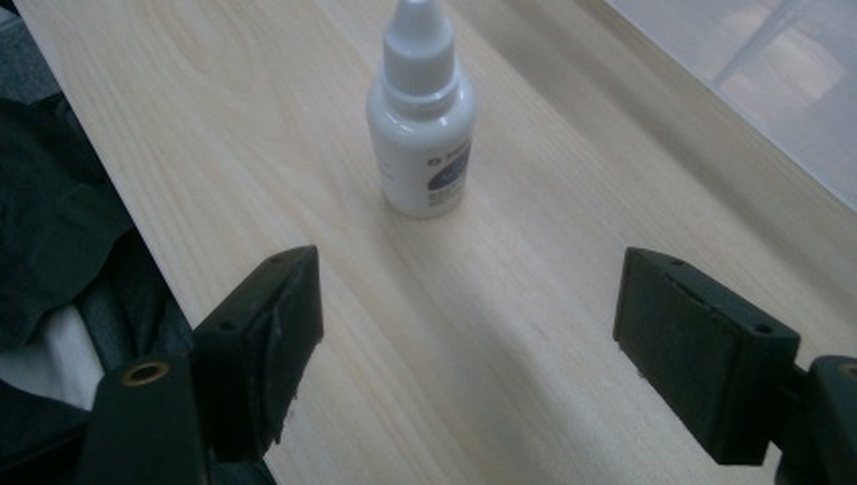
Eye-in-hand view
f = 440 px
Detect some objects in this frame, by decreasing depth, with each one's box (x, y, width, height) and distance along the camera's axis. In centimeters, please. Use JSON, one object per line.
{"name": "dark green cloth", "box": [0, 99, 133, 253], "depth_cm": 24.0}
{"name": "white plastic bottle", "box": [366, 0, 109, 218], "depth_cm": 10.6}

